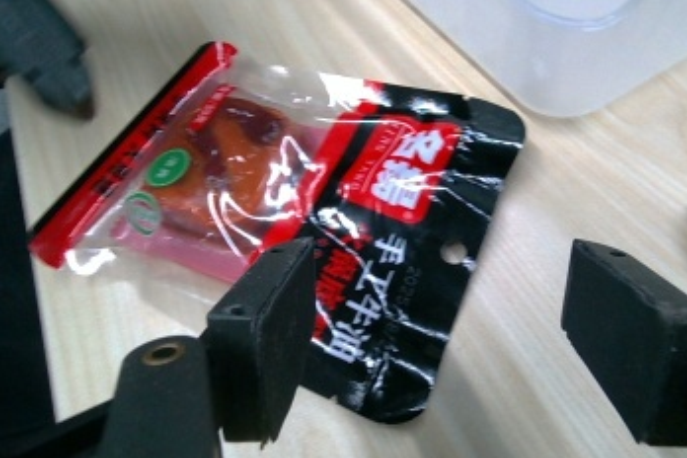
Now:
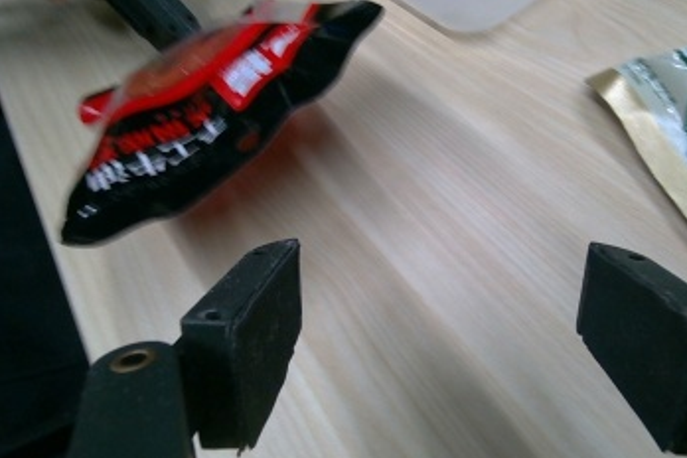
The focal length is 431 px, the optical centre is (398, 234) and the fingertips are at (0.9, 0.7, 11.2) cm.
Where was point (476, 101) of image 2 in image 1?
[555, 209]
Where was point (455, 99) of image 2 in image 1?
[529, 202]
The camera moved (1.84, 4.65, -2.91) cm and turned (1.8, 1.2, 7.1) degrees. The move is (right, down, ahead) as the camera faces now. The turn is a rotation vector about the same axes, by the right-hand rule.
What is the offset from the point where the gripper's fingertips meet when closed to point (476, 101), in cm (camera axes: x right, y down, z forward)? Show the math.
Match in image 1: (555, 209)
Lens distortion: small
Corrected for the turn = (555, 209) rotated by (-1.8, -1.2, -7.1) degrees = (541, 204)
Disparity in y = 204 - 101 = 103 px
Pixels from centre = 204 - 234 = -30 px
Depth = (focal length × move down - pixels from centre × move ahead) / disparity = (431 × 4.65 - (-30) × (-2.91)) / 103 = (2004.15 - 87.3) / 103 = 1916.85 / 103 = 18.6 cm
Right of the camera = (x - centre x) × depth / focal length = (476 - 398) × 18.6 / 431 = 3.4 cm
Down from the camera = (y - centre y) × depth / focal length = (101 - 234) × 18.6 / 431 = -5.7 cm
Offset = (right, down, depth) - fingertips = (3.4, -5.7, 18.6) - (0.9, 0.7, 11.2) = (2.5, -6.4, 7.4) cm
Would closing now pinch that exact spot? no
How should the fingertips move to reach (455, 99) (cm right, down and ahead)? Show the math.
Match in image 1: (529, 202)
Lens distortion: small
Corrected for the turn = (529, 202) rotated by (-1.8, -1.2, -7.1) degrees = (515, 200)
Disparity in y = 200 - 99 = 101 px
Pixels from centre = 200 - 234 = -34 px
Depth = (focal length × move down - pixels from centre × move ahead) / disparity = (431 × 4.65 - (-34) × (-2.91)) / 101 = (2004.15 - 98.94) / 101 = 1905.21 / 101 = 18.9 cm
Right of the camera = (x - centre x) × depth / focal length = (455 - 398) × 18.9 / 431 = 2.5 cm
Down from the camera = (y - centre y) × depth / focal length = (99 - 234) × 18.9 / 431 = -5.9 cm
Offset = (right, down, depth) - fingertips = (2.5, -5.9, 18.9) - (0.9, 0.7, 11.2) = (1.6, -6.6, 7.7) cm
Would closing now pinch that exact spot? no
